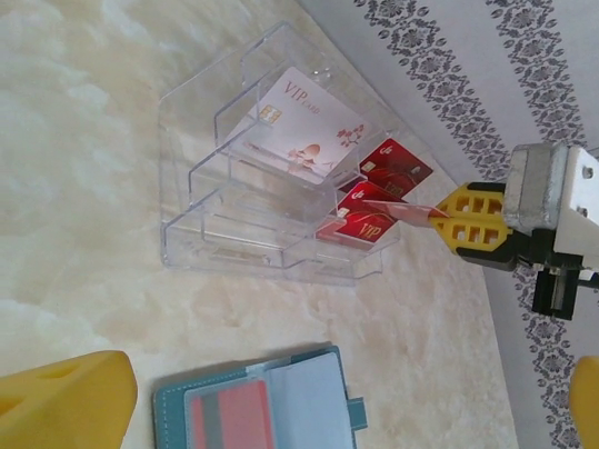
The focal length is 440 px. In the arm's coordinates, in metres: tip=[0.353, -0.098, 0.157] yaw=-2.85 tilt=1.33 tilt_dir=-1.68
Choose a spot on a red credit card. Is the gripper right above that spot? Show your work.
Red credit card: at (391, 166)
Going straight down, the gripper lands at: (8, 437)
Offset right in the picture ≈ 0.140 m
Offset up in the picture ≈ 0.202 m
Picture right, in the arm's axes = (cos(yaw), sin(yaw)) = (cos(-2.85), sin(-2.85)) = (-0.958, -0.287)
Picture up, in the arm's axes = (-sin(yaw), cos(yaw)) = (0.287, -0.958)
Move = offset right × picture right + offset up × picture up = 0.140 × (-0.958, -0.287) + 0.202 × (0.287, -0.958) = (-0.076, -0.234) m
New position = tip + move = (0.353, -0.098) + (-0.076, -0.234) = (0.277, -0.332) m
Distance to move = √((-0.076)² + (-0.234)²) = 0.246 m
Lined up (within 0.02 m)? 0.246 ≥ 0.02, so no
